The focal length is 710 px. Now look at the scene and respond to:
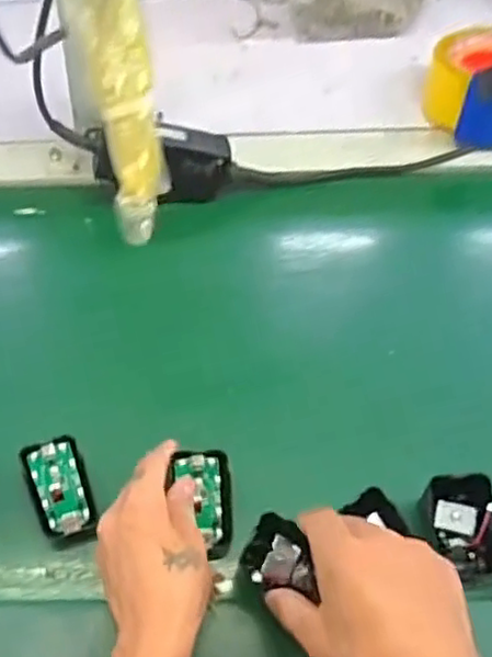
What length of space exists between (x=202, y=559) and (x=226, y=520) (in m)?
0.07

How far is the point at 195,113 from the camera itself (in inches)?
31.55

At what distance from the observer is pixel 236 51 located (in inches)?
31.57

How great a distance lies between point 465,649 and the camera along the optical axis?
13.97 inches

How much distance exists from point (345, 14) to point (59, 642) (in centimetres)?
68.5

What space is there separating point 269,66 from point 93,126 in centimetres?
24.3

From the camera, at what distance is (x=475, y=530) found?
499mm

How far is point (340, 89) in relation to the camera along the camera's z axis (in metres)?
0.83

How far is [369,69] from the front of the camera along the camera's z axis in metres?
0.83

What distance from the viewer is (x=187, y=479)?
1.578 feet

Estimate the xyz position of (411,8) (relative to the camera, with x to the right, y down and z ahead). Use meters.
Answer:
(0.161, -0.318, 0.825)

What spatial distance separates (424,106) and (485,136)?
66mm

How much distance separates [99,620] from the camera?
443 mm

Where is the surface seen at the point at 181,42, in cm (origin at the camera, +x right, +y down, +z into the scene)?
(-7.2, -28.5, 78.0)

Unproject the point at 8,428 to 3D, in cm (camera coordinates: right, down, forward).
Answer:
(-24.0, 10.1, 68.4)

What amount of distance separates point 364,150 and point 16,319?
1.221ft

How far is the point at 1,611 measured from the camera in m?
0.45
